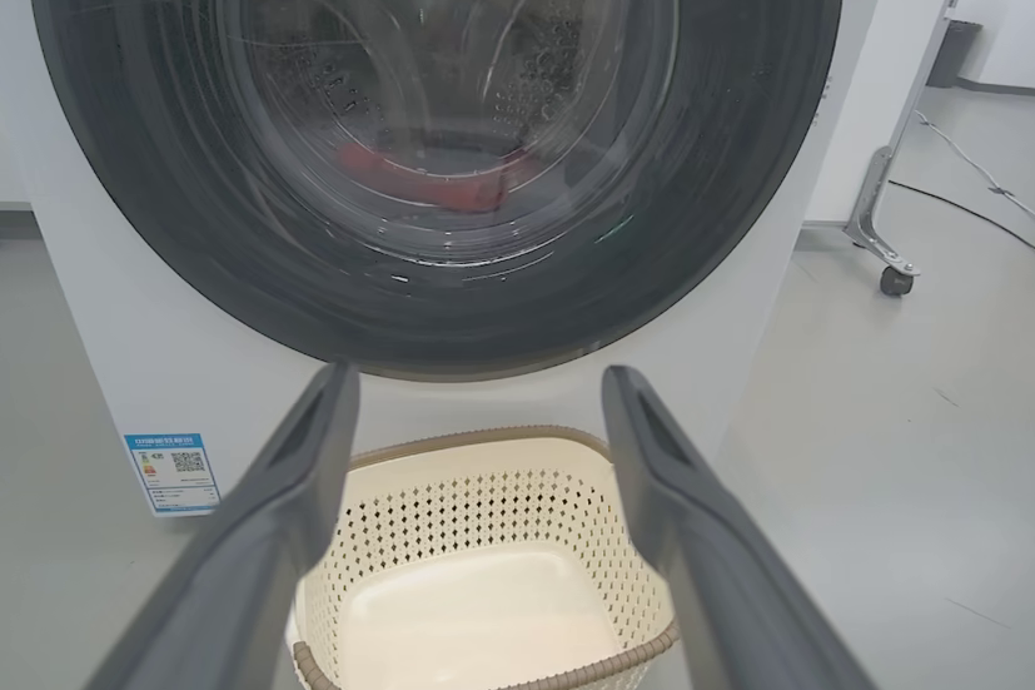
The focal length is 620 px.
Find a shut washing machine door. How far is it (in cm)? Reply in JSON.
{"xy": [434, 79], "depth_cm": 45.4}
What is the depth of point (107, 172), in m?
0.367
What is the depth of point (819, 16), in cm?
35.7
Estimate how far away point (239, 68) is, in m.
0.394
